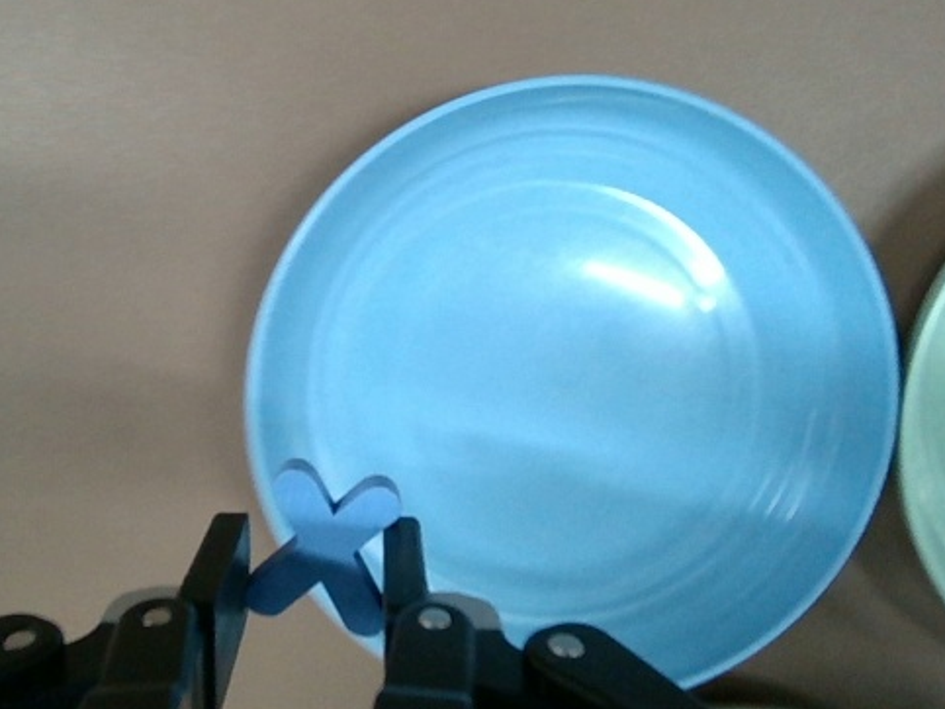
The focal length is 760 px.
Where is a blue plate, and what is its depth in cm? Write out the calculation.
Location: (580, 310)
Endpoints: (297, 234), (878, 487)
Apparent size = sqrt((878 - 297)**2 + (487 - 234)**2) = 634 px
Physical size ~ 19.1 cm
Depth = focal length * physical size / apparent size = 760 * 19.1 / 634 = 22.9 cm
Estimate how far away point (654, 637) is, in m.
0.248
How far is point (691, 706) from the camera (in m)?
0.097
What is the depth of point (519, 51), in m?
0.245
